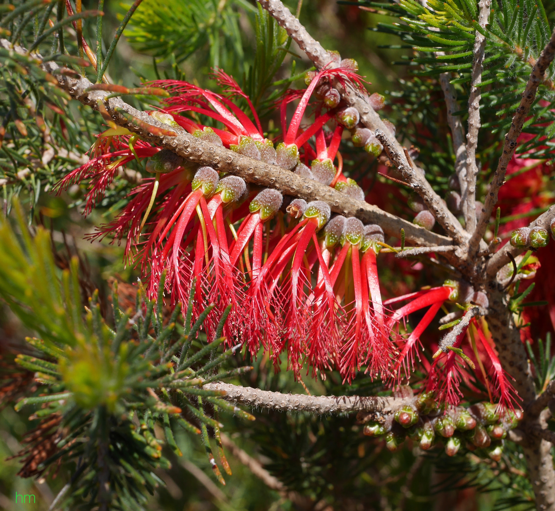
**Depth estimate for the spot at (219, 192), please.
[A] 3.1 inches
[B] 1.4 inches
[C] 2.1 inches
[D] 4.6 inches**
[D]

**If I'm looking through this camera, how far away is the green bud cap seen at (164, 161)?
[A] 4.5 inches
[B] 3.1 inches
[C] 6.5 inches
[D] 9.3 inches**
[A]

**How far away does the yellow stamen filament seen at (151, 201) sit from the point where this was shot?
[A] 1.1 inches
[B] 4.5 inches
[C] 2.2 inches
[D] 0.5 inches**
[B]

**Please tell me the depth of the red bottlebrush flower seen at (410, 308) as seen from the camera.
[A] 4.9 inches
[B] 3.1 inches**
[A]

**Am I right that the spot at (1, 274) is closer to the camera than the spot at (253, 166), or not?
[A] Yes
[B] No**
[A]

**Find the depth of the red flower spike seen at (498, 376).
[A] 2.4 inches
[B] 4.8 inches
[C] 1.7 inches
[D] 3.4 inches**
[B]

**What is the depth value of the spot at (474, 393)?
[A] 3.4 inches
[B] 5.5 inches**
[B]

